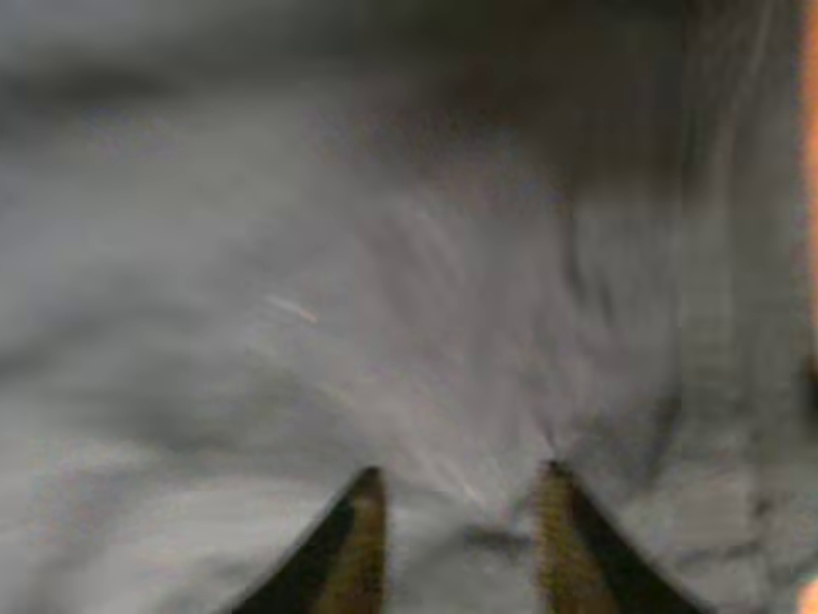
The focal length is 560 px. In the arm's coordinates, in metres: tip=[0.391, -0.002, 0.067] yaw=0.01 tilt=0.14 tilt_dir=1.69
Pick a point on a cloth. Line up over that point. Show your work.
Cloth: pixel (345, 256)
Where the gripper would land: (463, 345)
Offset right in the picture ≈ -0.036 m
Offset up in the picture ≈ 0.027 m
Picture right, in the arm's axes = (cos(yaw), sin(yaw)) = (cos(0.01), sin(0.01)) = (1.000, 0.010)
Picture up, in the arm's axes = (-sin(yaw), cos(yaw)) = (-0.010, 1.000)
Move = offset right × picture right + offset up × picture up = -0.036 × (1.000, 0.010) + 0.027 × (-0.010, 1.000) = (-0.036, 0.027) m
New position = tip + move = (0.391, -0.002) + (-0.036, 0.027) = (0.355, 0.025) m
Distance to move = √((-0.036)² + 0.027²) = 0.045 m
Lined up already (within 0.02 m)? 0.045 ≥ 0.02, so no
